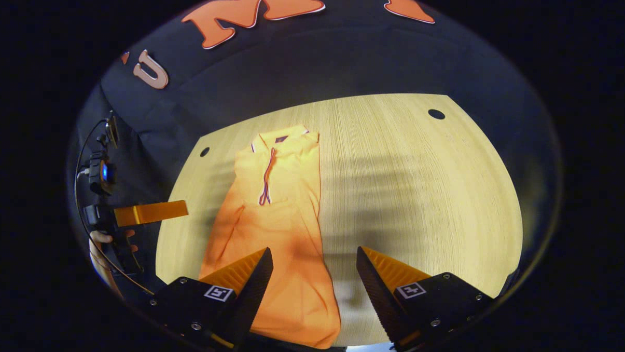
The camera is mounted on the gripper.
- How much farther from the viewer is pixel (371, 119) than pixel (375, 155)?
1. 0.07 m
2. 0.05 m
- 1
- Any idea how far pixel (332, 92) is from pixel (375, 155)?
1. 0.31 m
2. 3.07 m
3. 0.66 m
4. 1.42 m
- 1
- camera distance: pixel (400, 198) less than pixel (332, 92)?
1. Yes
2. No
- 1
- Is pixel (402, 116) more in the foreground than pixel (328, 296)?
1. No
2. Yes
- 1
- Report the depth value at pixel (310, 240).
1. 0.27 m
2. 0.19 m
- 1
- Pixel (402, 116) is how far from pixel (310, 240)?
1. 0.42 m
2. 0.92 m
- 1
